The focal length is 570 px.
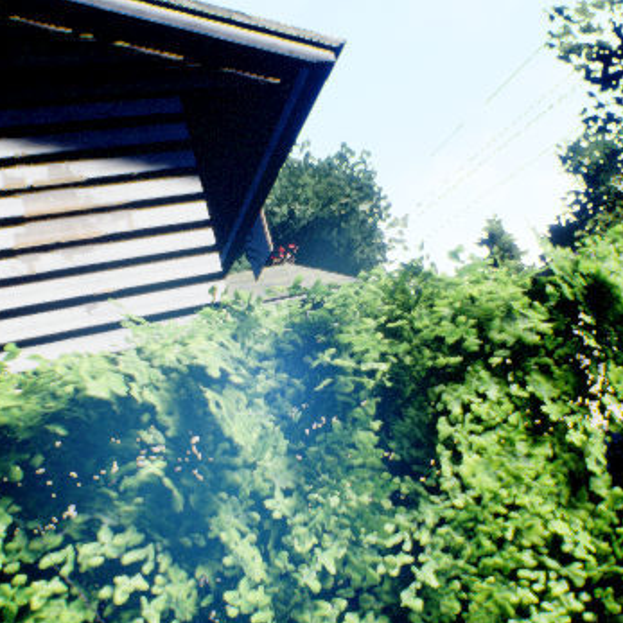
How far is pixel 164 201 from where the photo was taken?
4.62 m

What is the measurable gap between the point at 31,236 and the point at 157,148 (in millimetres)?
1211

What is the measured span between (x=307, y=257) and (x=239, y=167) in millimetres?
24703

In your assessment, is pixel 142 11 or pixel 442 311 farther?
pixel 142 11

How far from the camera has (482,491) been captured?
285cm

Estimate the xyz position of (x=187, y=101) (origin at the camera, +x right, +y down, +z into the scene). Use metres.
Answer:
(-1.08, -1.84, 5.01)

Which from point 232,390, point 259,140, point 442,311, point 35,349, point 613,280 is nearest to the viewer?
point 232,390

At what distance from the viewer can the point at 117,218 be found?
449 cm

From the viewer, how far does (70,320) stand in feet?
13.9

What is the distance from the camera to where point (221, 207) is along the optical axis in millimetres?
7648

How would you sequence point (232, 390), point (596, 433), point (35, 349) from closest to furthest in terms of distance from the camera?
point (232, 390) → point (596, 433) → point (35, 349)

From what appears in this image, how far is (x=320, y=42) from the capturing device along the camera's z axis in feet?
15.3

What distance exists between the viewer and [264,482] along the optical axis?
2798mm

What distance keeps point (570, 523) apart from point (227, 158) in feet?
15.9

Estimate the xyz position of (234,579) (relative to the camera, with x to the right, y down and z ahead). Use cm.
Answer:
(-43, 149, 320)

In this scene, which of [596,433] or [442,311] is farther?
[596,433]

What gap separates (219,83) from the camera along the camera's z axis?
16.4 feet

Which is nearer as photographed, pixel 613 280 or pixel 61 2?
pixel 613 280

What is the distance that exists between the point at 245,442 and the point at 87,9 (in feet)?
12.0

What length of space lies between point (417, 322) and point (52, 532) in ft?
6.32

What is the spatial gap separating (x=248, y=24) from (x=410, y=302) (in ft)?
9.22

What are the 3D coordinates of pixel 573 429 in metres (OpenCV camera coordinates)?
(1.53, 0.69, 3.36)

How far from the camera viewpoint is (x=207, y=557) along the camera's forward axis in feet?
8.57
